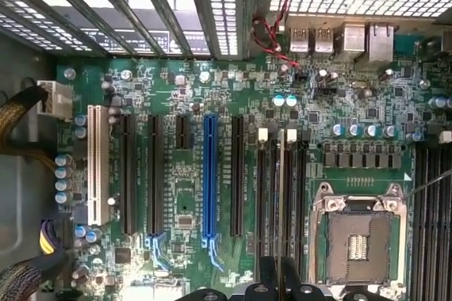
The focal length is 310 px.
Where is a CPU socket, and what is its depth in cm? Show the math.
Location: (357, 242)
Opposite edges: (357, 284), (359, 212)
Size in pixels = √((359 − 357)² + (284 − 212)²) = 72 px
True size ≈ 5.7 cm
Distance from the camera = focal length × true size / size in pixels = 310 × 5.7 / 72 = 24.5 cm
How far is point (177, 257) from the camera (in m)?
0.241
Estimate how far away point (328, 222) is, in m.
0.242
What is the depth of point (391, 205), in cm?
24.0
